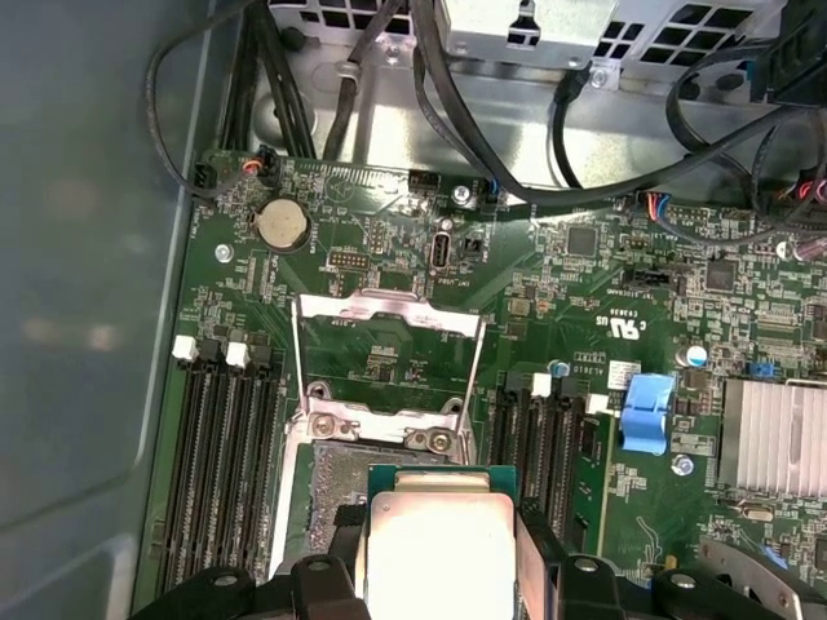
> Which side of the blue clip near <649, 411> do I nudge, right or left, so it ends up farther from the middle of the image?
Left.
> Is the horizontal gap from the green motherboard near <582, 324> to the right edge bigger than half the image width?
No.
